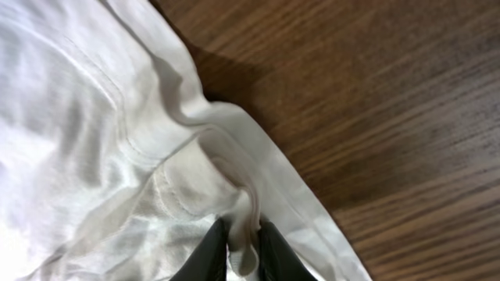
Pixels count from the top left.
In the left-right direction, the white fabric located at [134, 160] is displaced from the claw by 1.7 in left.
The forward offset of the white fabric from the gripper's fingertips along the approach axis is 0.6 in.
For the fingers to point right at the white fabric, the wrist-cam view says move up.
